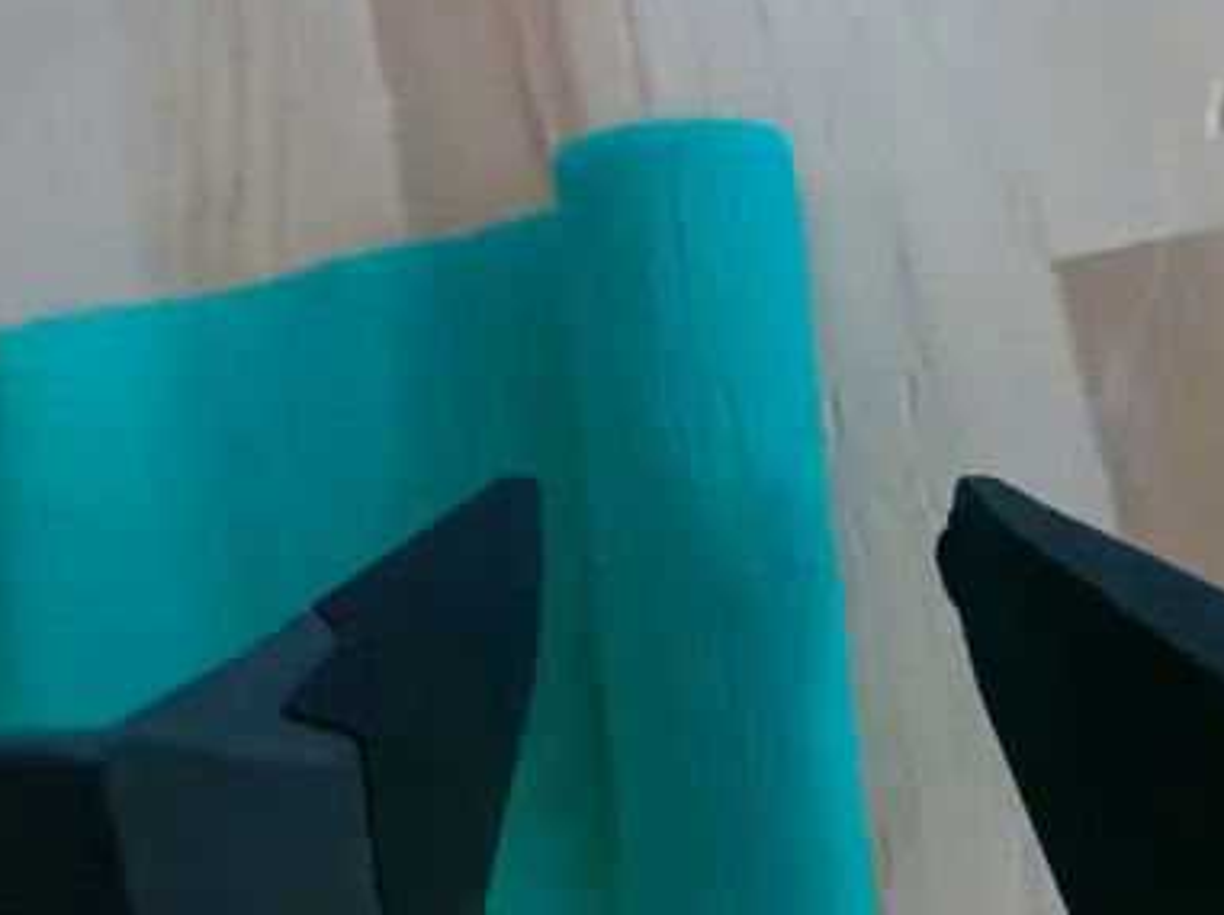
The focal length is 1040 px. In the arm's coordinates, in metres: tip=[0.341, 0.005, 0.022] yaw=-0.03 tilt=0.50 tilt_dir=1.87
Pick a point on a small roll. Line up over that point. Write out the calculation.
Small roll: at (689, 402)
Where the gripper would land: (763, 513)
Gap right in the image: about -0.008 m
Gap up in the image: about 0.012 m
Image right, in the arm's axes = (cos(yaw), sin(yaw)) = (cos(-0.03), sin(-0.03)) = (1.000, -0.030)
Image up, in the arm's axes = (-sin(yaw), cos(yaw)) = (0.030, 1.000)
Move = gap right * image right + gap up * image up = -0.008 * (1.000, -0.030) + 0.012 * (0.030, 1.000) = (-0.008, 0.012) m
Target = tip + move = (0.341, 0.005) + (-0.008, 0.012) = (0.333, 0.017) m
Length of the move = sqrt((-0.008)^2 + 0.012^2) = 0.014 m
Lined up already (within 0.02 m)? 0.014 < 0.02, so yes
